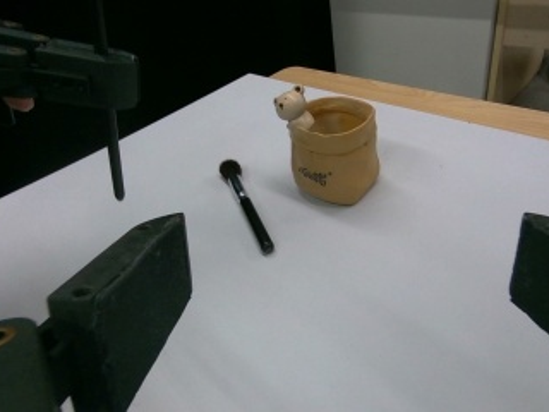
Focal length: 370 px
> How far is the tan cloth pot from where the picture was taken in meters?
0.315 metres
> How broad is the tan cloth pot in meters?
0.075 metres
